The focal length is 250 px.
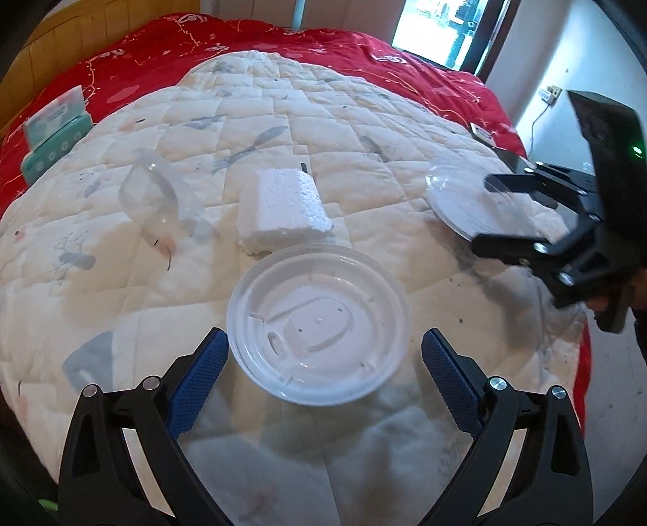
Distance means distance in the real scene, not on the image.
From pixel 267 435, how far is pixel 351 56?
103.0 centimetres

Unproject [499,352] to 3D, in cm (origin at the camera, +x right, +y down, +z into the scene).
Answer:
(12.5, 6.5, 13.9)

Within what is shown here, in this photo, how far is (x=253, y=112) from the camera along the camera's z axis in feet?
0.88

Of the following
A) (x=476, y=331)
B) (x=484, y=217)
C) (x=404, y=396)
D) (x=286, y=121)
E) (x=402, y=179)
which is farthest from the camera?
(x=286, y=121)

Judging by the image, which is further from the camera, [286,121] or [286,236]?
[286,121]

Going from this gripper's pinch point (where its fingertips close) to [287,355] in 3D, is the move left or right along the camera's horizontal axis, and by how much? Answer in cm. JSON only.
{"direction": "left", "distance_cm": 1.9}

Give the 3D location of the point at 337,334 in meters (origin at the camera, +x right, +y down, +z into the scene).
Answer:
(0.006, 0.040, 0.133)

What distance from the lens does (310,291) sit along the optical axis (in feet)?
0.47

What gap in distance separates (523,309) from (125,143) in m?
0.45

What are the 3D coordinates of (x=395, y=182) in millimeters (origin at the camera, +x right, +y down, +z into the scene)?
(66, -74, 220)

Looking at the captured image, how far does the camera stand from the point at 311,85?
15.12 inches

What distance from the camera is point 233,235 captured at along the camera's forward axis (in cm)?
16.4

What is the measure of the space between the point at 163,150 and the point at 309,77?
36.0 centimetres

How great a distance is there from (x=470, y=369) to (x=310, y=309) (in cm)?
9.0

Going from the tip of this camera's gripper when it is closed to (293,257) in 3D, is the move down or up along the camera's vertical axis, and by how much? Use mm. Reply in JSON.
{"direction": "up", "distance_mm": 37}

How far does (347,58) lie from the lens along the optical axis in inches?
25.26

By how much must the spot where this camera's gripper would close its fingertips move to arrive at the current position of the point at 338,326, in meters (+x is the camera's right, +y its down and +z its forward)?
(0.007, 0.001, 0.005)

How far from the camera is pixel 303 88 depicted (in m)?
0.36

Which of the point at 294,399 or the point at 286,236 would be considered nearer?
the point at 294,399

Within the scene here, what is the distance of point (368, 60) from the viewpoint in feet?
2.29

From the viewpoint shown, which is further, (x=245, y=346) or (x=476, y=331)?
(x=476, y=331)

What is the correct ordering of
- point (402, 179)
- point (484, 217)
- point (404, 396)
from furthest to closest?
point (402, 179)
point (484, 217)
point (404, 396)

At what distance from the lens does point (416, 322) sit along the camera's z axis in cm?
14.4

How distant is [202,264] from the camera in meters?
0.15

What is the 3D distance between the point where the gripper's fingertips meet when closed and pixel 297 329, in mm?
15

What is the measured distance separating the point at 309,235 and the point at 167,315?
9.8 centimetres

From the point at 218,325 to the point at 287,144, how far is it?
7.29 inches
